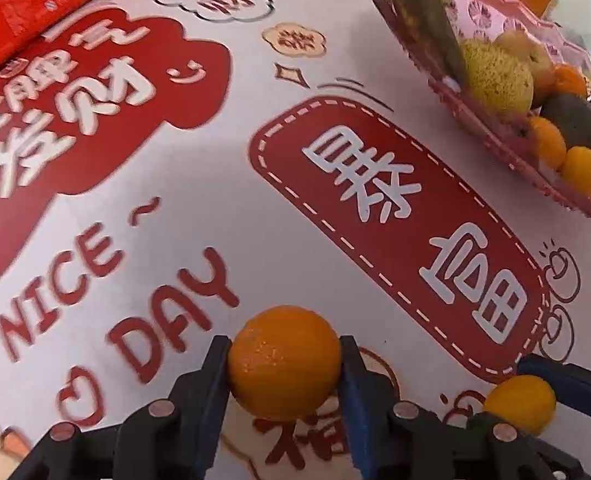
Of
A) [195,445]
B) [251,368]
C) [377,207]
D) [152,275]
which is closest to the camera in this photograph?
[195,445]

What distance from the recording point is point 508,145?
127 millimetres

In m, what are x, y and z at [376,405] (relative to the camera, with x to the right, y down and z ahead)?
(0.022, 0.043, 0.079)

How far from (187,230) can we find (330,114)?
11.7 cm

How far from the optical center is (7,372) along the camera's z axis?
0.405ft

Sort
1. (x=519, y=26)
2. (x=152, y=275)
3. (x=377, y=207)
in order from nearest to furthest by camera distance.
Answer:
1. (x=152, y=275)
2. (x=377, y=207)
3. (x=519, y=26)

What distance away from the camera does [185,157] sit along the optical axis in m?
0.186

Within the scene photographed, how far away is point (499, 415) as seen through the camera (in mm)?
106

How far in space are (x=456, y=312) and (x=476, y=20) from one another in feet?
0.914

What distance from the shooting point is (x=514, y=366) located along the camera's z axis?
0.151 metres

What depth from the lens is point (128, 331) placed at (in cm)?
14.3

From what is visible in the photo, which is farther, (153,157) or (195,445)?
(153,157)

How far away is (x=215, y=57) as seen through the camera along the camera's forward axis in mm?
228

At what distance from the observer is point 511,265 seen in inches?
6.95

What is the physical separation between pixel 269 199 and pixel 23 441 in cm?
19.3

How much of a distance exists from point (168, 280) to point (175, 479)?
4.20 inches

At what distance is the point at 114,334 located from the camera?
14.1 cm

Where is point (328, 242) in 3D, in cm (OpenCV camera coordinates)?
(1.7, 0.1, 17.1)

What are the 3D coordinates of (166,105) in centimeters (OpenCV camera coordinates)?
(-8.5, -9.2, 20.3)

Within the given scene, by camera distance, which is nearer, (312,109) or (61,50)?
(312,109)

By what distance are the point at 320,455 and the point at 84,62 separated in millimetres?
336

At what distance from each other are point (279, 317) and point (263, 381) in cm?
2.1

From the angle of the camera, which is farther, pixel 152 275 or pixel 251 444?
pixel 152 275
